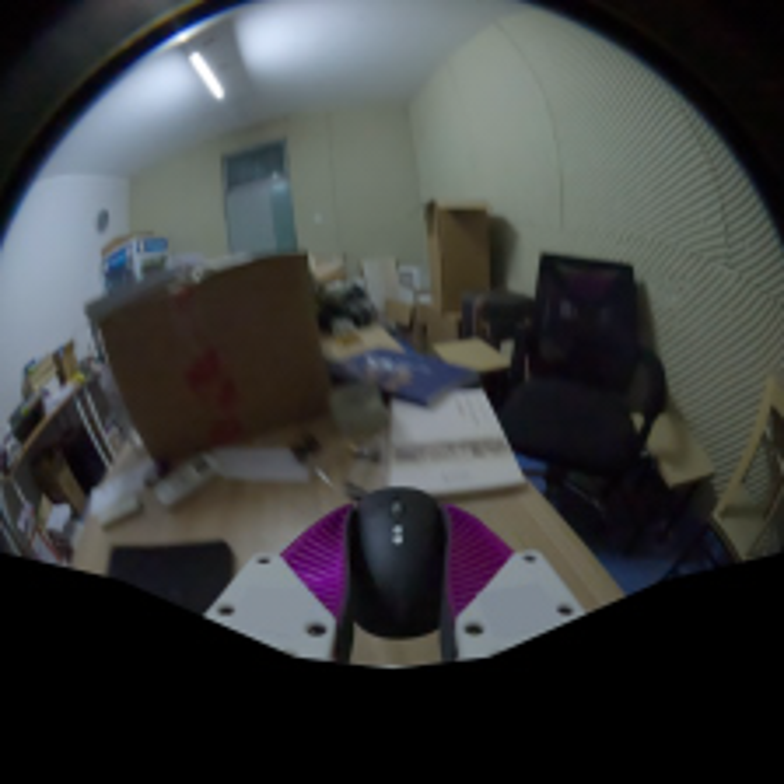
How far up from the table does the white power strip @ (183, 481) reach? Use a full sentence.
As it sits, the white power strip @ (183, 481) is 18 mm tall.
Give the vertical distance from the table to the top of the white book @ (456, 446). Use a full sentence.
The top of the white book @ (456, 446) is 19 mm above the table.
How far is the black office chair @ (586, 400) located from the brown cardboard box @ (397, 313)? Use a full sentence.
The direct distance between the black office chair @ (586, 400) and the brown cardboard box @ (397, 313) works out to 2118 mm.
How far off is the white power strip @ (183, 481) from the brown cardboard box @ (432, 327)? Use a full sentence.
The brown cardboard box @ (432, 327) and the white power strip @ (183, 481) sit about 2126 mm from each other.
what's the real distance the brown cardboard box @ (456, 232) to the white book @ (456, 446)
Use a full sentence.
From the brown cardboard box @ (456, 232) to the white book @ (456, 446) it is 1799 mm.
